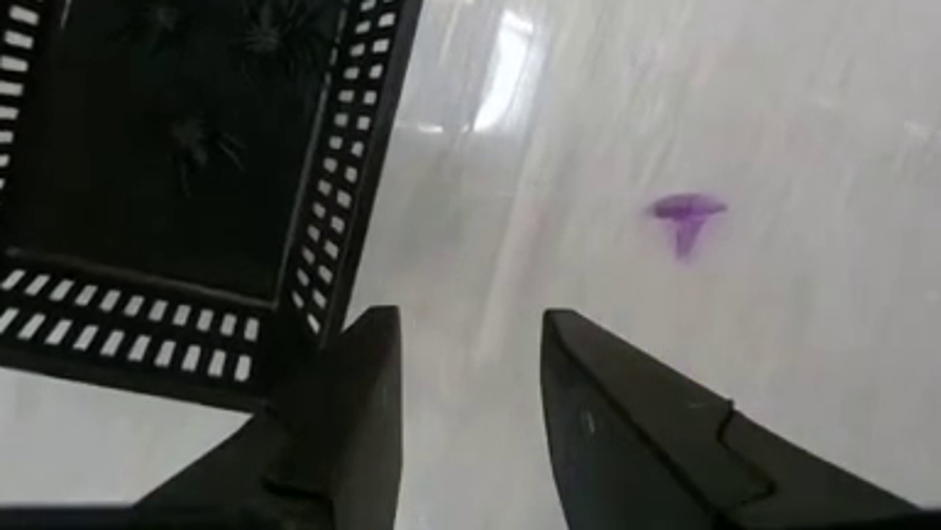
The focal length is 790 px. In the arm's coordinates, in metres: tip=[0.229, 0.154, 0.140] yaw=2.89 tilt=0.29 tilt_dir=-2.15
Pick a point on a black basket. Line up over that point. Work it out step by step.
Black basket: at (164, 79)
Going straight down, the gripper lands at: (392, 233)
Error right in the picture ≈ -0.068 m
Error up in the picture ≈ 0.049 m
Picture right, in the arm's axes = (cos(yaw), sin(yaw)) = (cos(2.89), sin(2.89)) = (-0.969, 0.249)
Picture up, in the arm's axes = (-sin(yaw), cos(yaw)) = (-0.249, -0.969)
Move = error right × picture right + error up × picture up = -0.068 × (-0.969, 0.249) + 0.049 × (-0.249, -0.969) = (0.054, -0.064) m
Goal = tip + move = (0.229, 0.154) + (0.054, -0.064) = (0.283, 0.090) m
Length of the move = √(0.054² + (-0.064)²) = 0.084 m
Lined up before the move (within 0.02 m)? 0.084 ≥ 0.02, so no
